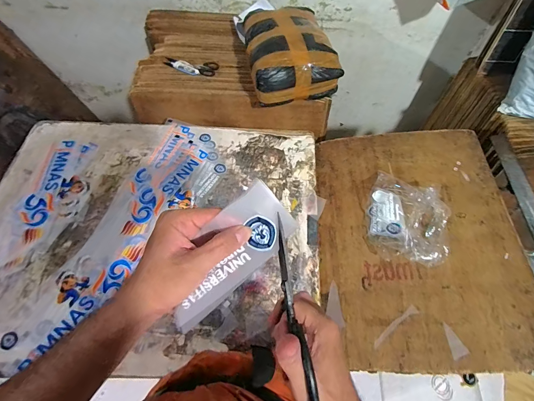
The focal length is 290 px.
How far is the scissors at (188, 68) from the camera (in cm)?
92.9
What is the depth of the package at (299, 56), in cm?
85.0
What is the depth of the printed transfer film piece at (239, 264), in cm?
27.9
